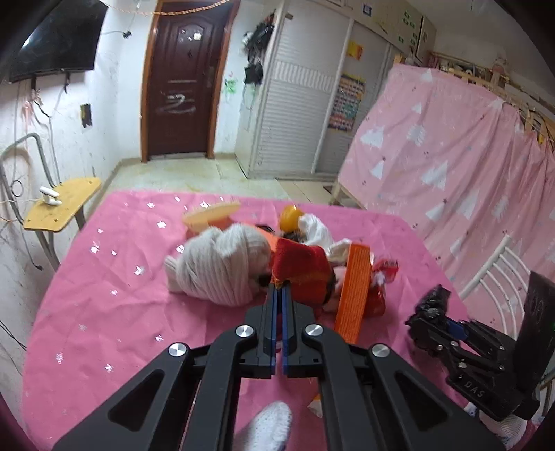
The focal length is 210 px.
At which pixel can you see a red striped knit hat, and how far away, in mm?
[300,269], 128 mm

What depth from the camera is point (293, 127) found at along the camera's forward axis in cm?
193.0

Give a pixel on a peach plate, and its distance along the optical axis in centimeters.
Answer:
[212,213], 24.9 centimeters

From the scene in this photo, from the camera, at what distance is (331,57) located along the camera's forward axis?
1499 millimetres

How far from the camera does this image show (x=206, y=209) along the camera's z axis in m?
0.24

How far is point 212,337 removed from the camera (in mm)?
161

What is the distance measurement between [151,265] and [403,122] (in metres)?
1.75

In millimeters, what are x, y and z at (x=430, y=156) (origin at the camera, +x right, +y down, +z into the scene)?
(1051, -551, 1117)

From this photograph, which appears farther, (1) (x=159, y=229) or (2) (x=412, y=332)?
(1) (x=159, y=229)

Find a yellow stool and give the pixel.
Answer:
(62, 204)

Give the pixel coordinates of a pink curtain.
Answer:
(451, 156)

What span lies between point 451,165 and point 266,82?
1.62 meters

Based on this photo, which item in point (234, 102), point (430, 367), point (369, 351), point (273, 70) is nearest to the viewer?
point (369, 351)

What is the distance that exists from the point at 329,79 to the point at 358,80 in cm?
43.3

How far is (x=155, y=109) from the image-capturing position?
1794 millimetres

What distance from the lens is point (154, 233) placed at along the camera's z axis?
0.789 ft

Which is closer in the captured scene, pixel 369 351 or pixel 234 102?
pixel 369 351

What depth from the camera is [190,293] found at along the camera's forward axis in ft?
0.55

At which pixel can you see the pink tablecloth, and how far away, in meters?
(103,278), 0.171 meters

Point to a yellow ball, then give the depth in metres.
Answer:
(290, 216), 0.273 metres

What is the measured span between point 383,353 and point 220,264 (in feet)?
0.40

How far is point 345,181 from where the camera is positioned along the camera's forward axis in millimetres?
1775

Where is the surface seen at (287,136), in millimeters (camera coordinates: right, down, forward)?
(92, -1006, 1979)
